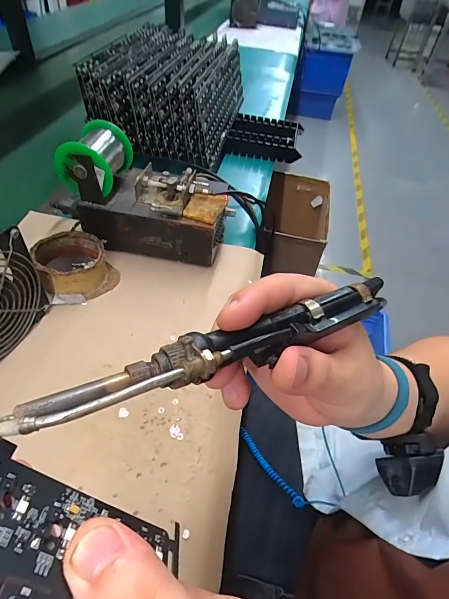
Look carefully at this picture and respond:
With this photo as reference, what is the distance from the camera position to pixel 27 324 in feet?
1.233

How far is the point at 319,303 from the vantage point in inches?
7.49

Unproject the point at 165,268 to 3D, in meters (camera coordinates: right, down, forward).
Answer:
(-0.081, -0.042, 0.481)

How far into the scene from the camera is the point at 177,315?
419 mm

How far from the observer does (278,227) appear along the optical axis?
5.177 feet

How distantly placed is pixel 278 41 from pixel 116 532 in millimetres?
2118

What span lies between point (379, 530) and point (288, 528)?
0.164 meters

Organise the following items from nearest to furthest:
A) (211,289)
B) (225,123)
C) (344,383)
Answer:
1. (344,383)
2. (211,289)
3. (225,123)

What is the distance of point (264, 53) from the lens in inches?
48.72

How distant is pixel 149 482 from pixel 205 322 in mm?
179

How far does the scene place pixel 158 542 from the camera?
145 millimetres

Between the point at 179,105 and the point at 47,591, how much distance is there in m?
0.629

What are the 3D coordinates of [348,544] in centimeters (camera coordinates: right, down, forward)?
(10.2, 20.3, 29.3)

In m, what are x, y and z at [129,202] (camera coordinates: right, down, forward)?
(-0.122, -0.125, 0.456)

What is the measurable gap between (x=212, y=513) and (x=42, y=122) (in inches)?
51.86

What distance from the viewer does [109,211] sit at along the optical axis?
17.47 inches

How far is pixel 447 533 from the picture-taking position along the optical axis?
250 millimetres

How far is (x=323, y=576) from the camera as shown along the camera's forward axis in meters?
0.293

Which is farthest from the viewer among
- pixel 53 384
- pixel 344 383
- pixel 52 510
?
pixel 53 384

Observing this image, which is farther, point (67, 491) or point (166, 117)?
point (166, 117)

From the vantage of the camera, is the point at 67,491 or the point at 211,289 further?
the point at 211,289

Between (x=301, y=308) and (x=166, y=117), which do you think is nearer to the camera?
(x=301, y=308)

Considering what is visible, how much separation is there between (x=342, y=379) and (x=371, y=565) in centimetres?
19.5
